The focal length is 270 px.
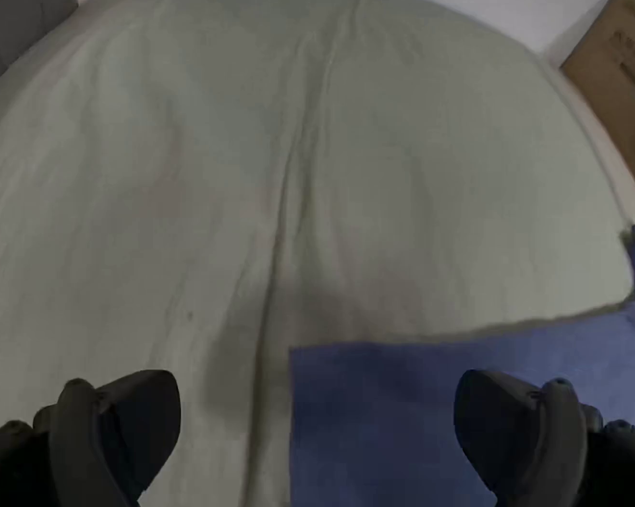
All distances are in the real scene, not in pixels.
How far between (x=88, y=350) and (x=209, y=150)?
0.12 metres

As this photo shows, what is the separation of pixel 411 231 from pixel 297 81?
0.14 metres

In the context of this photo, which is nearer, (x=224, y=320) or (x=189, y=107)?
(x=224, y=320)

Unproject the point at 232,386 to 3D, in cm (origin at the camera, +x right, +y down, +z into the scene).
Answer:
(-3.4, 5.4, 9.9)

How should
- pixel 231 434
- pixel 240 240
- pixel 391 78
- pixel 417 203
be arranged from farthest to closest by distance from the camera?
pixel 391 78, pixel 417 203, pixel 240 240, pixel 231 434

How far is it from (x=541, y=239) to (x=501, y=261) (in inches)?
2.19

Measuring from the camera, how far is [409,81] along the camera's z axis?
0.20 m

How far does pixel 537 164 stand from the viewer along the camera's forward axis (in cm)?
19.3

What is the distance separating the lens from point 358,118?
0.560 ft

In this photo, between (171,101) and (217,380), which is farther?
(171,101)

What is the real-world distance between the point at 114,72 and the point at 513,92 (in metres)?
0.45

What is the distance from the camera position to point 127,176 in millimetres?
130

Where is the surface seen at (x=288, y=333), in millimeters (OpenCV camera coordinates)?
(-12, 33, 110)

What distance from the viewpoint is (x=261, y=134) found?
153mm

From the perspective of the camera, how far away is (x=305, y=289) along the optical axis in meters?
0.12

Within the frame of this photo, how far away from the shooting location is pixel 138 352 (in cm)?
9.8

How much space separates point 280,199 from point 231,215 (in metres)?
0.03

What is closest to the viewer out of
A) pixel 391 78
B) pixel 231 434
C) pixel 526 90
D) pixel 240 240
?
pixel 231 434

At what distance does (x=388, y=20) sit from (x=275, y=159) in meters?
0.32

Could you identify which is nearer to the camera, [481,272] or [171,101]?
[481,272]

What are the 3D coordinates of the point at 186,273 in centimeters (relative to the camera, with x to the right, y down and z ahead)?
(-5.9, 0.9, 11.4)

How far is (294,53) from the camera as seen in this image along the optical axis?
19.9cm

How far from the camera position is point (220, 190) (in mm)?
134
